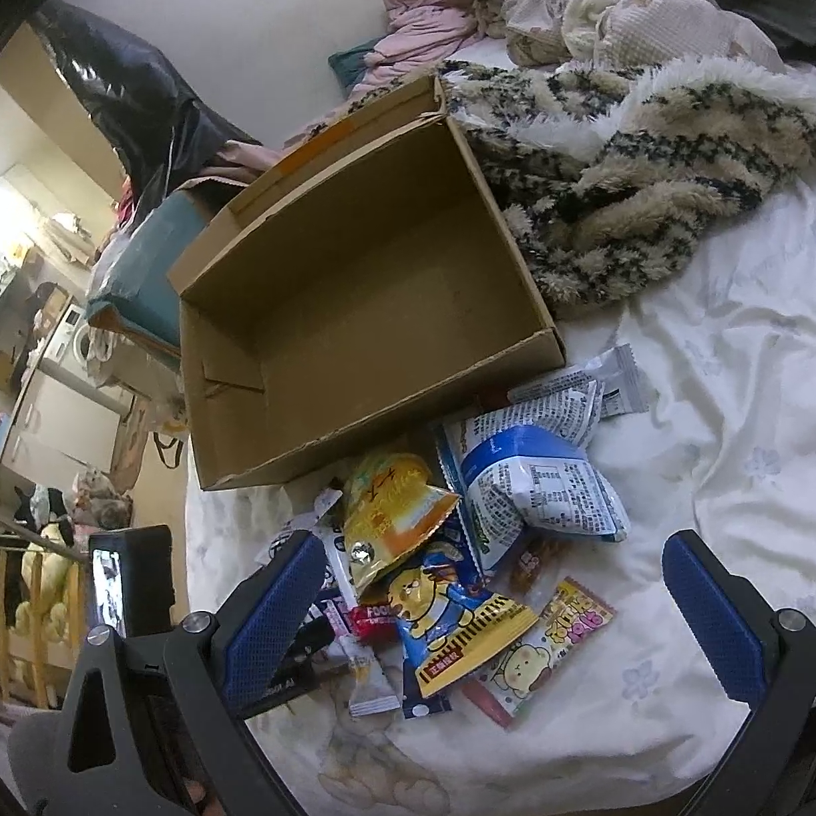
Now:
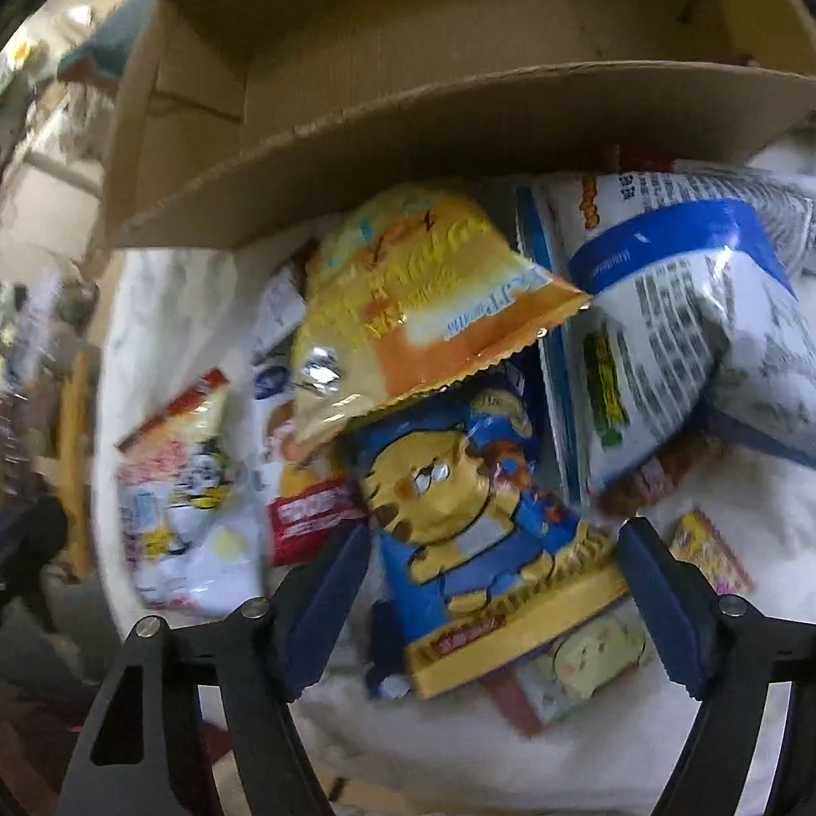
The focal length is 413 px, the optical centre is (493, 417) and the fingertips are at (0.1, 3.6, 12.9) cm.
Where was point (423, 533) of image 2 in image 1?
[414, 614]
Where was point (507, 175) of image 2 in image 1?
[431, 420]
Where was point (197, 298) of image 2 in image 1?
[264, 517]
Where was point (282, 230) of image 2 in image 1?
[316, 470]
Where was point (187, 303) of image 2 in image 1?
[257, 521]
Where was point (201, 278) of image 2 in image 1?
[264, 503]
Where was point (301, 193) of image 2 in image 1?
[324, 456]
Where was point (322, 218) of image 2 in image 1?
[339, 461]
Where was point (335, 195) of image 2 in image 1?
[343, 453]
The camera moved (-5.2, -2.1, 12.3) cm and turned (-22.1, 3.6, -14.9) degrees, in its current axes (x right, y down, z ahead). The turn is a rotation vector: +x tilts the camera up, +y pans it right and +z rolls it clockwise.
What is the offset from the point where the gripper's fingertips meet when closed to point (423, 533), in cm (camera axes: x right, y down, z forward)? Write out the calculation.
Match in image 1: (414, 614)
Lens distortion: too large to triangulate
Depth ≈ 10.7 cm
Right of the camera = (x - centre x) * depth / focal length = (423 - 493) * 10.7 / 413 = -1.8 cm
Down from the camera = (y - centre y) * depth / focal length = (533 - 417) * 10.7 / 413 = 3.0 cm
Offset = (right, down, depth) - fingertips = (-1.8, 3.0, 10.7) - (0.1, 3.6, 12.9) = (-1.9, -0.6, -2.2) cm
Between the fingers? maybe
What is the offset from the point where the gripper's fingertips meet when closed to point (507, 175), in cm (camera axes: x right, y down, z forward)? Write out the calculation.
Match in image 1: (431, 420)
Lens distortion: noticeable, but triangulation still works here
Without the rotation = (431, 420) rotated by (22.1, -3.6, 14.9) degrees = (421, 232)
Disparity in x = 421 - 507 = -86 px
Pixels from centre = 421 - 493 = -72 px
Depth = (focal length * move right - pixels from centre * move ahead) / disparity = (413 * (-5.2) - (-72) * 12.3) / (-86) = (-2147.6 - (-885.6)) / (-86) = -1262 / (-86) = 14.7 cm
Right of the camera ≈ 0.6 cm
Down from the camera ≈ -9.9 cm
Offset = (right, down, depth) - fingertips = (0.6, -9.9, 14.7) - (0.1, 3.6, 12.9) = (0.5, -13.5, 1.8) cm
Between the fingers? no
